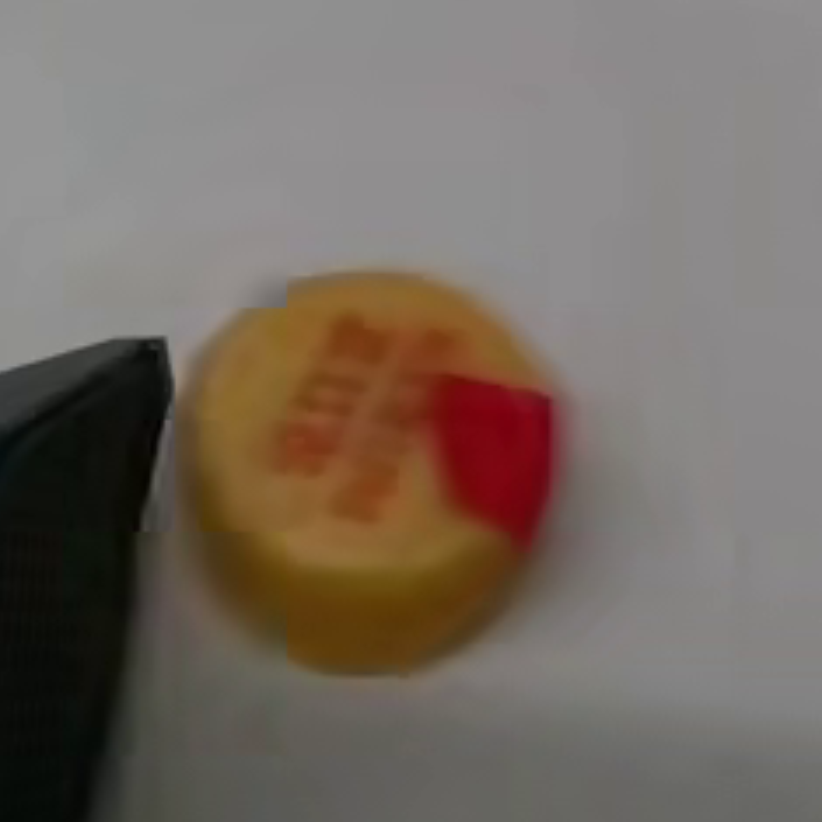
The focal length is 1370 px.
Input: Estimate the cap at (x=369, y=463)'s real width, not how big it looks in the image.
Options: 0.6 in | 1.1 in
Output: 1.1 in
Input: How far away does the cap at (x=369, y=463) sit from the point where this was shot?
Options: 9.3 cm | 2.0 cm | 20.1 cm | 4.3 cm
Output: 9.3 cm
